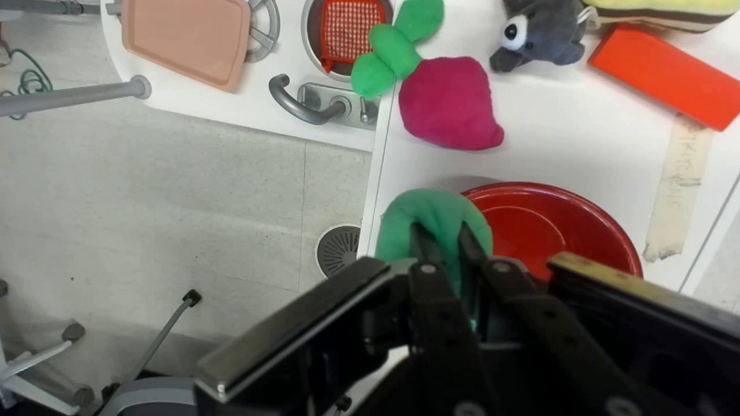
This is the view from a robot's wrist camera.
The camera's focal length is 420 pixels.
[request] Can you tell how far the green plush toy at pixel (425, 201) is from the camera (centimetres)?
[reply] 17.7
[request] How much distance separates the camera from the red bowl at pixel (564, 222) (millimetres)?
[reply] 314
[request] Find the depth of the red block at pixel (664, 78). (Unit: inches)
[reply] 10.3
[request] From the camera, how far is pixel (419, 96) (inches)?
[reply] 10.9
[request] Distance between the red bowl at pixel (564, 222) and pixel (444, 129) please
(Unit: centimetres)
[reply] 11.9
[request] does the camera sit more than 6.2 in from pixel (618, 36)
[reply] Yes.
